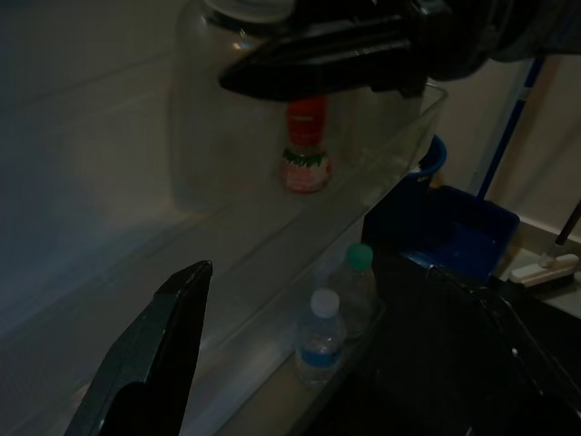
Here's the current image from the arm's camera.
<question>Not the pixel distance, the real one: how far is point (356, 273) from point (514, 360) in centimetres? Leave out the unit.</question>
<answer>36.5</answer>
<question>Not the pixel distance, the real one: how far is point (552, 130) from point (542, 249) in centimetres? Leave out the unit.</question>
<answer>31.9</answer>
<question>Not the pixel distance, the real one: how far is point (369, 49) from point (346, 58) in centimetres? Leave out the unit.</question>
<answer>1.0</answer>
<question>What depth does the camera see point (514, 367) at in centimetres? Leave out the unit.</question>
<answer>7.0</answer>
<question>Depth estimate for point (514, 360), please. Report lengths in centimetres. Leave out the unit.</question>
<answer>7.0</answer>
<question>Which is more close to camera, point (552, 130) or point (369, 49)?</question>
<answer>point (369, 49)</answer>
